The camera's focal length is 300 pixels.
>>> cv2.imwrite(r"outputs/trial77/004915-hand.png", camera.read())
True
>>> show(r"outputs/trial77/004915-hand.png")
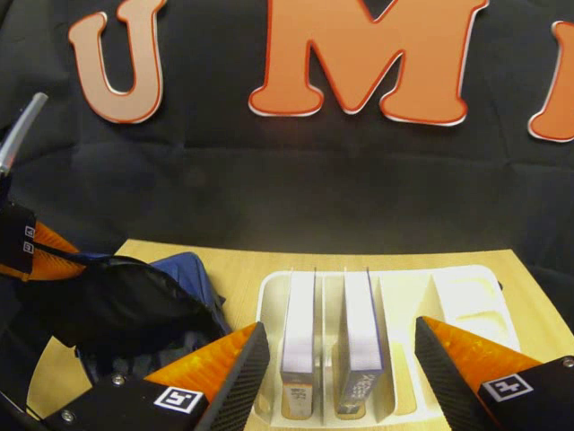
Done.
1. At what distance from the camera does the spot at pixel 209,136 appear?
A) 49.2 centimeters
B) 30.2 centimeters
A
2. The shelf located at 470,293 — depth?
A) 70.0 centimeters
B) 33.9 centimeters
B
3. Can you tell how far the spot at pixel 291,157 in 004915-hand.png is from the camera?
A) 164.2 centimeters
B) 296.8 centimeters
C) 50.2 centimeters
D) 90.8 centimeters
C
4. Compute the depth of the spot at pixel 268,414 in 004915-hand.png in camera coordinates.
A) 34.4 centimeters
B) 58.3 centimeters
A
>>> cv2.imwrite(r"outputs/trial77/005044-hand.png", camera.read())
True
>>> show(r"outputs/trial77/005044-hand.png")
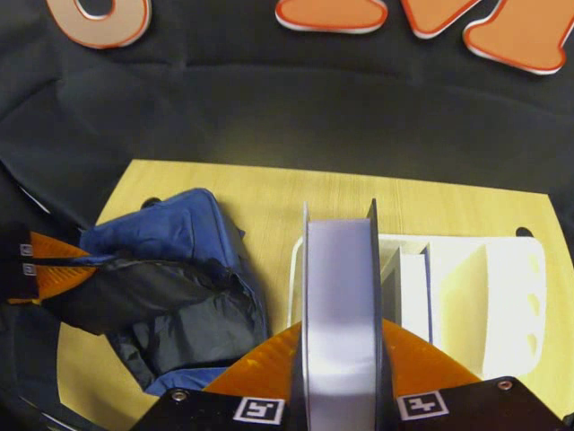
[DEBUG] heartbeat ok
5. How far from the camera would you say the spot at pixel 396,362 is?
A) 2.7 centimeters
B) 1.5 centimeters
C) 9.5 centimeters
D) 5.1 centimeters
C
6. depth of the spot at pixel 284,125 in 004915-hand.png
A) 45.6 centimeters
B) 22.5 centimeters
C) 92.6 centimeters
A
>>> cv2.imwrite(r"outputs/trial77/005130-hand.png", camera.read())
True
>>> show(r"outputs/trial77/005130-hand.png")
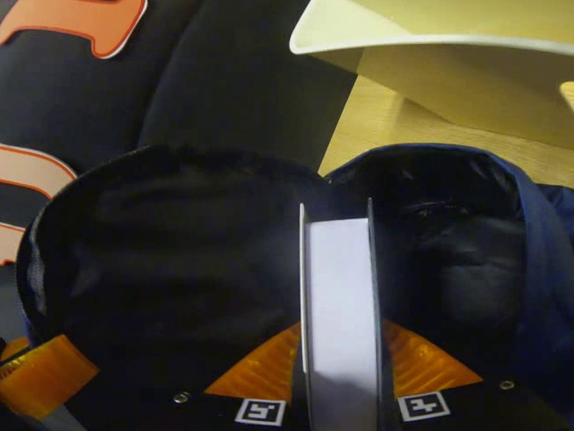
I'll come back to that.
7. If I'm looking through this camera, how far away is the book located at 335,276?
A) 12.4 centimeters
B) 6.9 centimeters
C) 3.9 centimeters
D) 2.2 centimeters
A
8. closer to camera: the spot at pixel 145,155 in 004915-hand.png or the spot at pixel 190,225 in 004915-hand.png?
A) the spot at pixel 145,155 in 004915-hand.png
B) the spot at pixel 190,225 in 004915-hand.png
A
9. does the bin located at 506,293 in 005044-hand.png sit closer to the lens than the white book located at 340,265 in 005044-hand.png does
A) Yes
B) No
B
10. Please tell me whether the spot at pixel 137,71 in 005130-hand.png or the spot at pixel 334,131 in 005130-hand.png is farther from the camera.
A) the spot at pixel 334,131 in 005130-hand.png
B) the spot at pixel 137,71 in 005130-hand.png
A
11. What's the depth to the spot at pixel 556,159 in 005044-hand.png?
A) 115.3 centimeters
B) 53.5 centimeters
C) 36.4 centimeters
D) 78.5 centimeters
C
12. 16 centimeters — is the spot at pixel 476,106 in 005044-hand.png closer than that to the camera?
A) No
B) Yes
A
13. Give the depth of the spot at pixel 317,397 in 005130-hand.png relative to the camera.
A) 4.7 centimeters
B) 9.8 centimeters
B
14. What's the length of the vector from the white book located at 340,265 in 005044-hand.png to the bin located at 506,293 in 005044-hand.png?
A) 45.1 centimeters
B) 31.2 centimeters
B
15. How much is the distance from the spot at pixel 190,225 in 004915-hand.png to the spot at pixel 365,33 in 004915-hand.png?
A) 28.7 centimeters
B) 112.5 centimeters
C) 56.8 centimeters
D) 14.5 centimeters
C
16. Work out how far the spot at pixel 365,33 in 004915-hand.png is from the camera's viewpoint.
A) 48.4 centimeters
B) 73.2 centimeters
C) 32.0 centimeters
C
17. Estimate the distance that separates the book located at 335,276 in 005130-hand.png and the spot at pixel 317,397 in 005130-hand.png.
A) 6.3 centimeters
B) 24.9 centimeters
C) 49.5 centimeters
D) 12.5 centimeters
A
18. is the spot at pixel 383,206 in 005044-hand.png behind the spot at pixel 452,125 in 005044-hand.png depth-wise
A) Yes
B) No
A
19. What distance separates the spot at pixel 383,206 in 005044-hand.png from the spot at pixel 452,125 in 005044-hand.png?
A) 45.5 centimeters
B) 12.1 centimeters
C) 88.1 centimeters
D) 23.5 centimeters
D
